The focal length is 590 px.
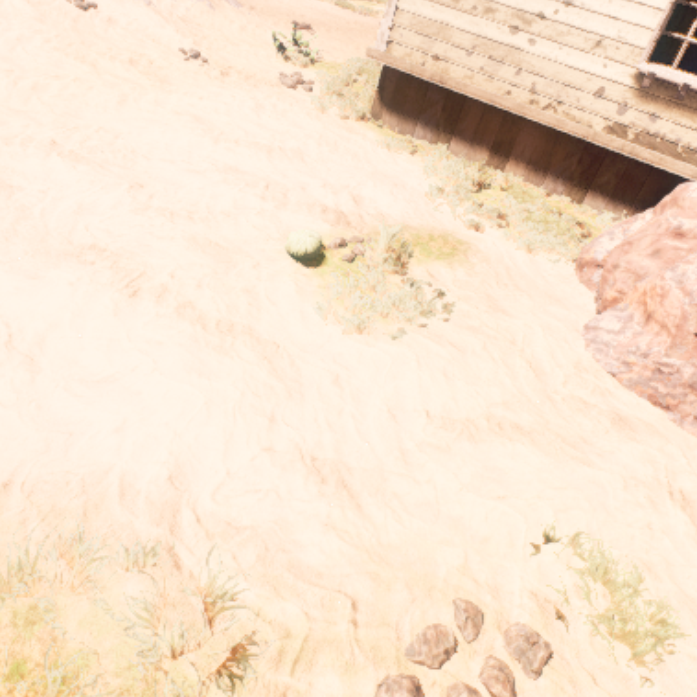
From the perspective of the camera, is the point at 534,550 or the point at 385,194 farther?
the point at 385,194

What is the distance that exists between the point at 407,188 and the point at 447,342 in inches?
117

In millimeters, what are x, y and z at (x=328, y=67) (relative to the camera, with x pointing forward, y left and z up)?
(10648, 389, 5407)

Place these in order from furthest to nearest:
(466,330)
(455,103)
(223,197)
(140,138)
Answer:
(455,103)
(140,138)
(223,197)
(466,330)

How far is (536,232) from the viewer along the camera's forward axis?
21.3 ft

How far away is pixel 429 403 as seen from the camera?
4.07 m

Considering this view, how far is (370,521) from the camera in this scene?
10.7 feet

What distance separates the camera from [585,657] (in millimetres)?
2999

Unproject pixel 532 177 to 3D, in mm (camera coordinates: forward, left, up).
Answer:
(7896, -2534, 2391)

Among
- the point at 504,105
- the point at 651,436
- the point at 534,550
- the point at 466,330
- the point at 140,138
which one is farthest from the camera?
the point at 504,105

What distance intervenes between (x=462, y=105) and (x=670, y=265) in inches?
165

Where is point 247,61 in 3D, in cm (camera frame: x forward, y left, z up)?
(965, 176, 501)

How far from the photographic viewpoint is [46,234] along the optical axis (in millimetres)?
4499

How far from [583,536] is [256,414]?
2016mm

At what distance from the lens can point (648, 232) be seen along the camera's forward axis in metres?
5.34

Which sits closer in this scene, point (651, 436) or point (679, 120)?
point (651, 436)

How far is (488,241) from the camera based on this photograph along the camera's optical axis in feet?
20.7

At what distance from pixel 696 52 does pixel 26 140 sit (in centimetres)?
1100

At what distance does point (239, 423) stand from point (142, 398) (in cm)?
60

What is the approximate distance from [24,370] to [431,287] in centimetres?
328

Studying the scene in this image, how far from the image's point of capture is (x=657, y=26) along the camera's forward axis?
20.6 ft

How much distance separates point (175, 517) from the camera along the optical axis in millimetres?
3013
